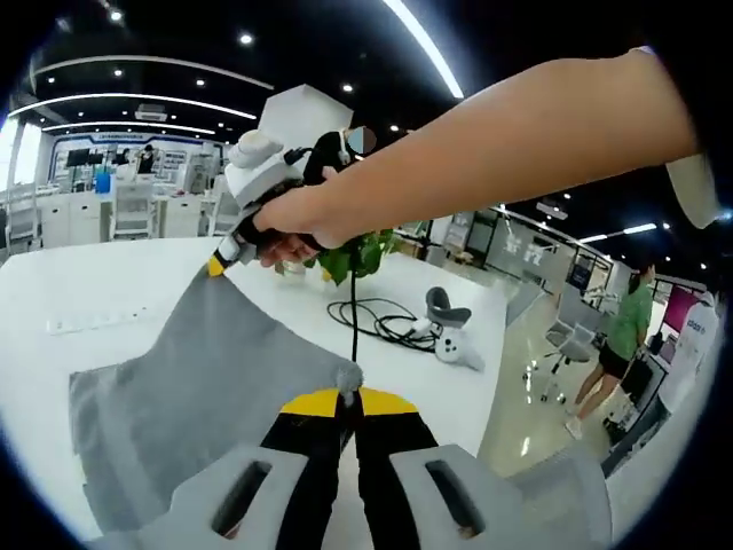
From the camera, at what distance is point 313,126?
301.0cm

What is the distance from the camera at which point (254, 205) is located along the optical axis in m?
0.236

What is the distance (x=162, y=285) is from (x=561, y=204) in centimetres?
726.6

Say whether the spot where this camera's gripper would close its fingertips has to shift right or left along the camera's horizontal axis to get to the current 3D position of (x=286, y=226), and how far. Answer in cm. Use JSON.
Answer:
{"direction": "left", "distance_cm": 6.8}

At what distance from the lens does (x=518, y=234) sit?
18.222 ft

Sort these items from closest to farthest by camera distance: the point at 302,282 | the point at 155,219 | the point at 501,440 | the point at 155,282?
the point at 155,282 < the point at 302,282 < the point at 501,440 < the point at 155,219

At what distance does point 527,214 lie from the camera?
208.32 inches

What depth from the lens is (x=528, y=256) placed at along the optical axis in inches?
213.82

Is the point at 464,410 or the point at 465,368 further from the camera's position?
the point at 465,368

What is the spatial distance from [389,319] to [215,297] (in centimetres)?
48.9

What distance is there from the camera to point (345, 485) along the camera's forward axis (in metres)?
0.201

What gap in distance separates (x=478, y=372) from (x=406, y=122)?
14.917ft

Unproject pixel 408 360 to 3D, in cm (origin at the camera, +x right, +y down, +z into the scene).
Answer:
(10.4, 17.5, 49.7)

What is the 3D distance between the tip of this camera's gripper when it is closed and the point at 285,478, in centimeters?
8.1

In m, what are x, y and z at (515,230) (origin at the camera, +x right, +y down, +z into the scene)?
(4.286, -1.323, 5.579)

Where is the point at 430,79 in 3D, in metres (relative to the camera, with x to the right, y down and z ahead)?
(0.924, -2.622, 2.288)

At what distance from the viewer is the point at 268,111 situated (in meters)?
3.108

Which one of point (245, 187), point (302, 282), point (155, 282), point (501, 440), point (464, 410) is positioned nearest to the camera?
point (245, 187)

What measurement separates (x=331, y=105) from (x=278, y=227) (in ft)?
12.779

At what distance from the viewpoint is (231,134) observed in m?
5.219

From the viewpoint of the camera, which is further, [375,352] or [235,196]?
[375,352]

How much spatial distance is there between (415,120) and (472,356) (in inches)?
174.09

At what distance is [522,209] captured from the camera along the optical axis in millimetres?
5340

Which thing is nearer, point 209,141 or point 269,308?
point 269,308

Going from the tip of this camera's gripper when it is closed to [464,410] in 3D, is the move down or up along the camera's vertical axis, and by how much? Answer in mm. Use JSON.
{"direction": "down", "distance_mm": 190}

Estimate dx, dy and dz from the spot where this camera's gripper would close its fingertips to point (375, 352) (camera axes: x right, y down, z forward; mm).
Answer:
(35, 105, 375)

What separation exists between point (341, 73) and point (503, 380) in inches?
168.65
